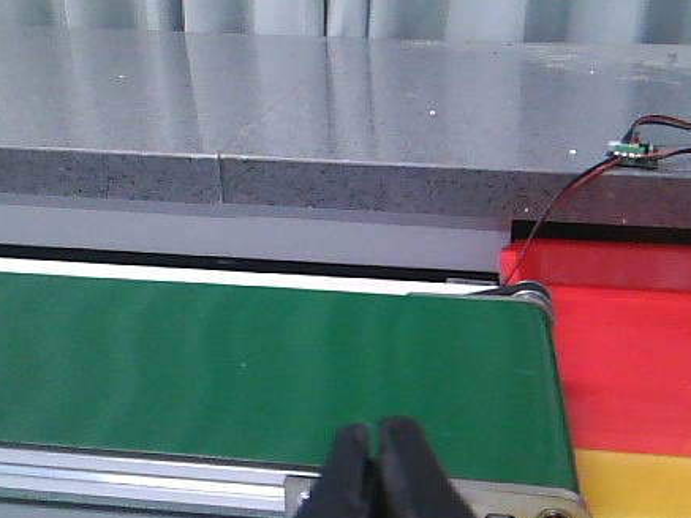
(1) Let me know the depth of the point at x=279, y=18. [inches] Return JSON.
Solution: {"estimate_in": 43.8}
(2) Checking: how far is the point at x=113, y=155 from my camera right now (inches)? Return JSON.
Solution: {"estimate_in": 23.8}
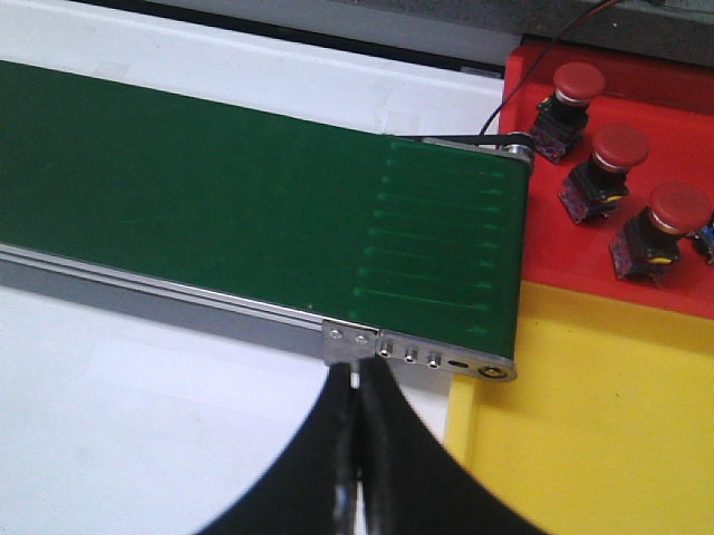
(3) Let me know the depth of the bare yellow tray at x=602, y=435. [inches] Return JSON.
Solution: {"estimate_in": 13.8}
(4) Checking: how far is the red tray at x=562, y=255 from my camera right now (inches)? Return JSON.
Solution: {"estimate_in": 16.7}
